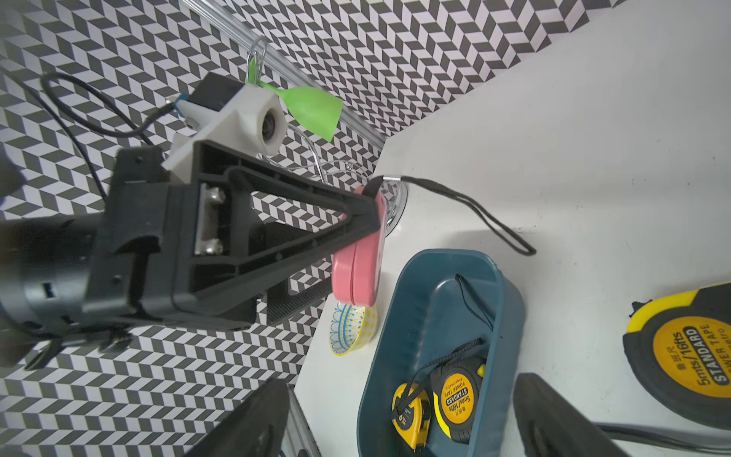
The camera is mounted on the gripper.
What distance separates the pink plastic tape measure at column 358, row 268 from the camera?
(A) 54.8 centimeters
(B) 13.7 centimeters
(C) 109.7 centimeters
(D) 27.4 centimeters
B
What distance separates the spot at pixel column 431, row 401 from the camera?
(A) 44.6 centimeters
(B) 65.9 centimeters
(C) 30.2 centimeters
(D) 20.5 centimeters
C
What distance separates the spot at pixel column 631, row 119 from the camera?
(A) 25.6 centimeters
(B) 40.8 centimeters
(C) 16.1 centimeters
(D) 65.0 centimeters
A
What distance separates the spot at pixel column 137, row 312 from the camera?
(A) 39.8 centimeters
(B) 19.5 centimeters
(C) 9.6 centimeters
C
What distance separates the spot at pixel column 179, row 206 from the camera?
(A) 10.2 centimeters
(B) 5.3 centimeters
A
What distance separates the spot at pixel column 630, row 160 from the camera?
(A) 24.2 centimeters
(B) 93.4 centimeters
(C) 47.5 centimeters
A
